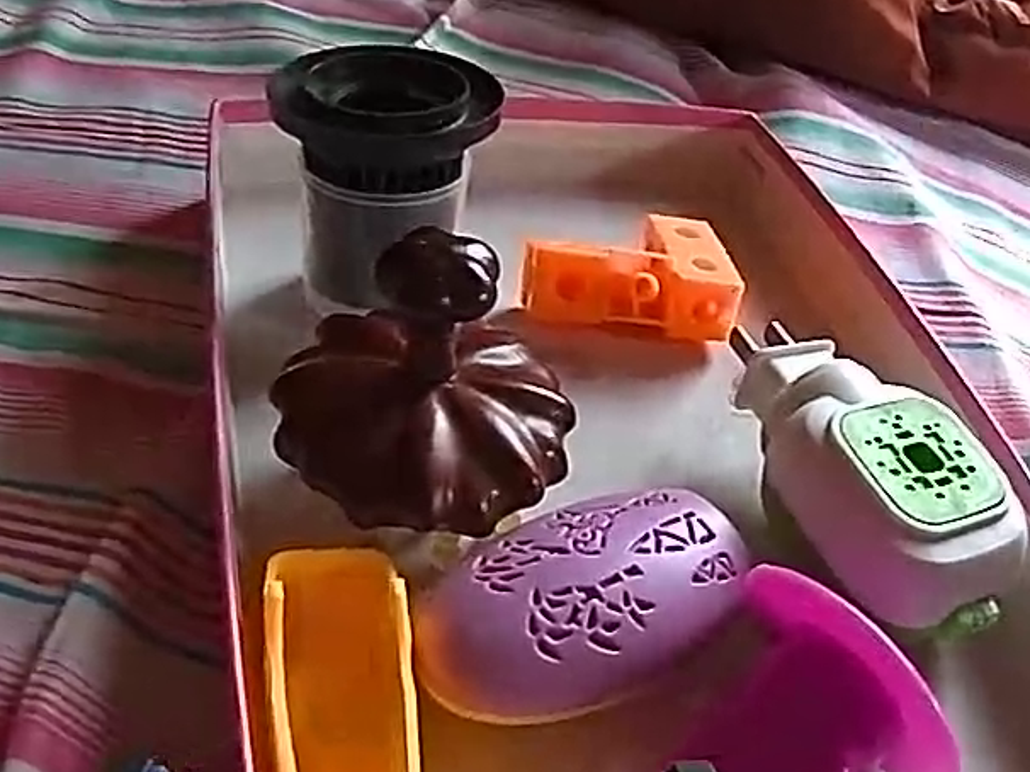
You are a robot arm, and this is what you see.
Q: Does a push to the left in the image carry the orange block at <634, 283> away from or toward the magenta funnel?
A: Away from
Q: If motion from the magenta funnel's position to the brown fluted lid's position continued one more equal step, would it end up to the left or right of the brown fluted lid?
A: Left
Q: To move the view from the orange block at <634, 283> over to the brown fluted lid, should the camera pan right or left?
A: Left
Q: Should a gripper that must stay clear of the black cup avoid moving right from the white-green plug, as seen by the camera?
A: No
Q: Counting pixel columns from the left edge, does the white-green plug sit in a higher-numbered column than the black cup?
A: Yes
